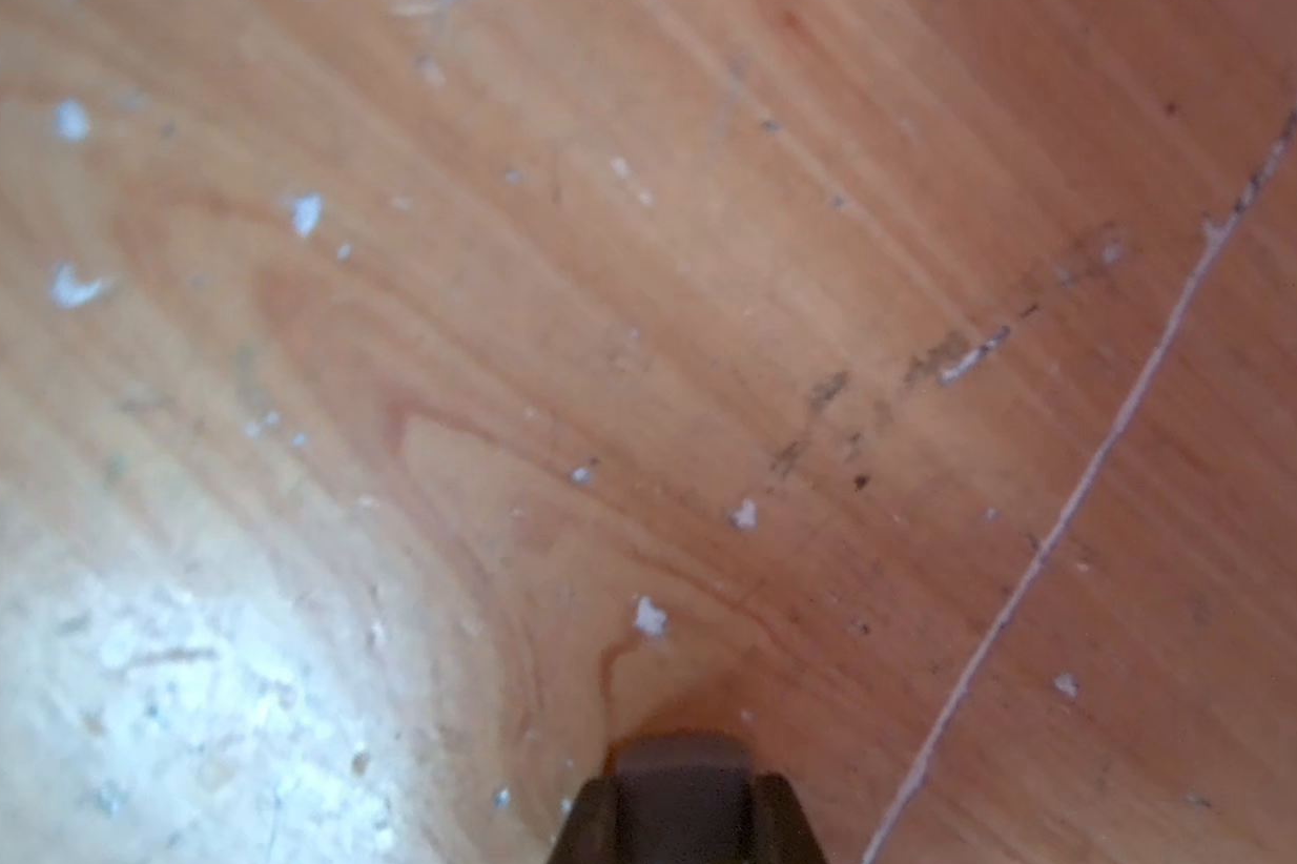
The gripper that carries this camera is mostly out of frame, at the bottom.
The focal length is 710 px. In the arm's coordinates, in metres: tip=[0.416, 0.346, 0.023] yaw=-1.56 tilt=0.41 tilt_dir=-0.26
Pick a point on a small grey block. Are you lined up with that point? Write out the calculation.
Small grey block: at (682, 810)
Where the gripper would land: (692, 819)
Error right in the image ≈ -0.002 m
Error up in the image ≈ 0.002 m
Image right, in the arm's axes = (cos(yaw), sin(yaw)) = (cos(-1.56), sin(-1.56)) = (0.011, -1.000)
Image up, in the arm's axes = (-sin(yaw), cos(yaw)) = (1.000, 0.011)
Move = error right * image right + error up * image up = -0.002 * (0.011, -1.000) + 0.002 * (1.000, 0.011) = (0.002, 0.002) m
New position = tip + move = (0.416, 0.346) + (0.002, 0.002) = (0.418, 0.348) m
Distance to move = sqrt(0.002^2 + 0.002^2) = 0.003 m
Lined up (within 0.02 m)? 0.003 < 0.02, so yes
